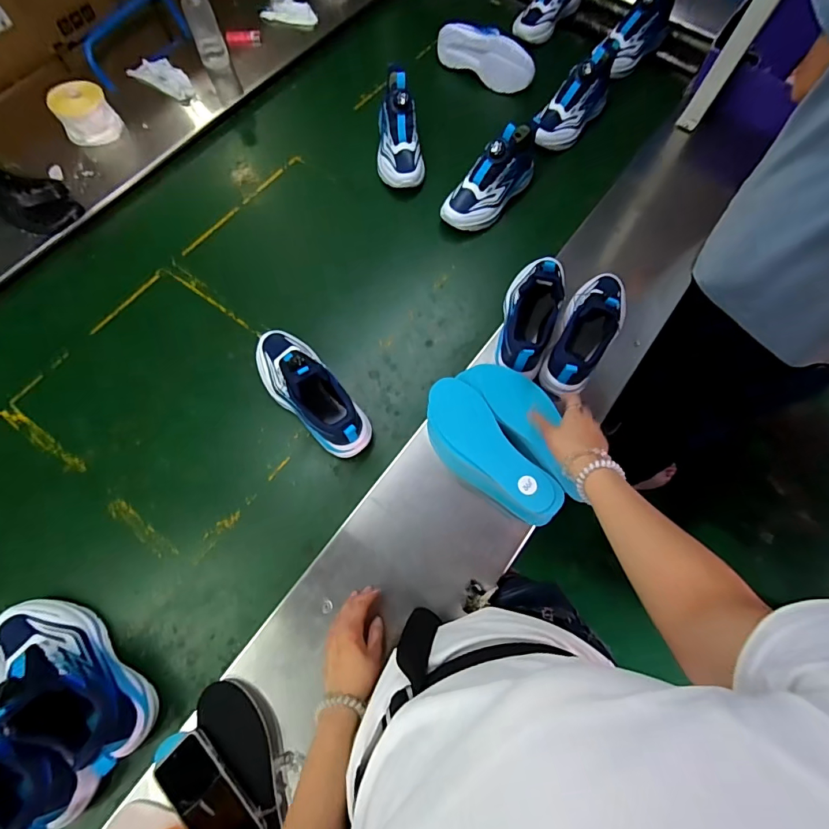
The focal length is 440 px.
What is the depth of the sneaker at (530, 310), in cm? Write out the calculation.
Opposite edges: (549, 256), (511, 369)
Physical size across the view ≈ 19.7 cm
Size in the image = √((549 - 511)² + (369 - 256)²) = 119 px
Distance = focal length × physical size / size in the image = 440 × 19.7 / 119 = 72.8 cm
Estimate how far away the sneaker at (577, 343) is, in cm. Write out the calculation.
Opposite edges: (618, 276), (547, 391)
Physical size across the view ≈ 21.9 cm
Size in the image = √((618 - 547)² + (391 - 276)²) = 135 px
Distance = focal length × physical size / size in the image = 440 × 21.9 / 135 = 71.4 cm
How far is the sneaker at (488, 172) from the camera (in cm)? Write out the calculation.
Opposite edges: (531, 127), (453, 228)
Physical size across the view ≈ 25.1 cm
Size in the image = √((531 - 453)² + (228 - 127)²) = 128 px
Distance = focal length × physical size / size in the image = 440 × 25.1 / 128 = 86.3 cm
